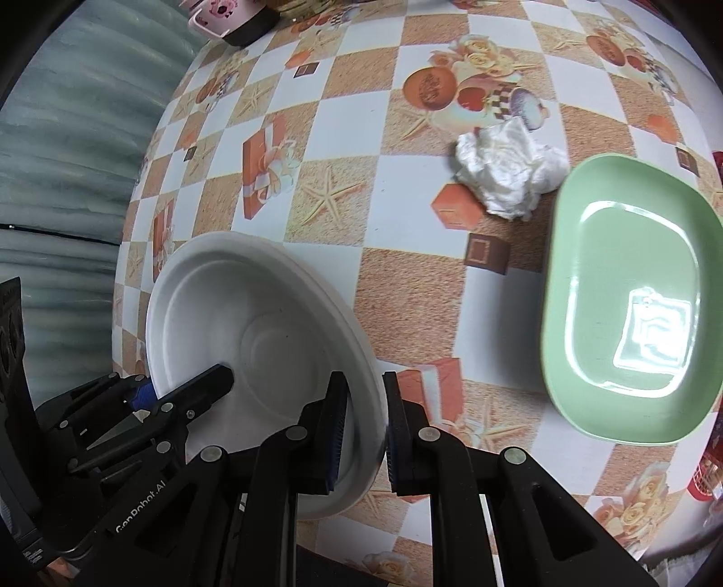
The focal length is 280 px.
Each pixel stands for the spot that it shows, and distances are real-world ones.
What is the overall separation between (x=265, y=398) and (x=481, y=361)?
0.123 m

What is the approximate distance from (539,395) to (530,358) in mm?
23

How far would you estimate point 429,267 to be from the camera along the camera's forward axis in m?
0.154

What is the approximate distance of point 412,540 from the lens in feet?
0.493

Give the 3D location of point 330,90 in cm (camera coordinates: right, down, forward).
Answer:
(-2.9, -18.6, 18.4)

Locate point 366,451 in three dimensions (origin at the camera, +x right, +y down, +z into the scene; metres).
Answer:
(0.001, 0.050, 0.089)

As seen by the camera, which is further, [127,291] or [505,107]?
[127,291]

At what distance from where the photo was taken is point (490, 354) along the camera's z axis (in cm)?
14.1

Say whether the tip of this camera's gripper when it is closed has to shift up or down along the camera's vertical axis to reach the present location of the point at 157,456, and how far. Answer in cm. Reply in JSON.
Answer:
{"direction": "down", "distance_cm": 2.1}

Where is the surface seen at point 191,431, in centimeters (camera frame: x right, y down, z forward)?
(-9.9, 7.1, 12.6)

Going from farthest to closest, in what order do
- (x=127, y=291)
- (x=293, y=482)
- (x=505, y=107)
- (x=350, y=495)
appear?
1. (x=127, y=291)
2. (x=505, y=107)
3. (x=350, y=495)
4. (x=293, y=482)

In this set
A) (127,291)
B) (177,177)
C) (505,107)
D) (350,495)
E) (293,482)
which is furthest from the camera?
(127,291)

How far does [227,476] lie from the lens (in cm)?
6.2

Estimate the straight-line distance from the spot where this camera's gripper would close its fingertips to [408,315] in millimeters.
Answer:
50

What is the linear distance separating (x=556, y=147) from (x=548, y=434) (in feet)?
0.579

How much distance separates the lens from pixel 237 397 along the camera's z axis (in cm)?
14.7

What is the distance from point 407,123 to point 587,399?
0.201 meters

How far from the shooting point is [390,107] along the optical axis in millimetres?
164

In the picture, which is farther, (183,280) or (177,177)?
(177,177)

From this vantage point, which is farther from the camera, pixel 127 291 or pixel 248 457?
pixel 127 291

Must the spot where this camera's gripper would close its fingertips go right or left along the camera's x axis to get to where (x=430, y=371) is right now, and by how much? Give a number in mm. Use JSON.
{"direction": "right", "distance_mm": 36}

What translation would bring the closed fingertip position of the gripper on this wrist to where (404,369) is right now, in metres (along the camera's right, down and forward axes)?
(0.022, -0.001, 0.029)

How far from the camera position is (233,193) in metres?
0.216

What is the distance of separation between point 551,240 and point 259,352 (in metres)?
0.155

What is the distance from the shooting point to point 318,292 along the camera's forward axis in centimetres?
8.7

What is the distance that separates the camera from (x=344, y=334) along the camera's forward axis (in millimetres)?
88

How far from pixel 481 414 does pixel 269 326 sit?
12.7cm
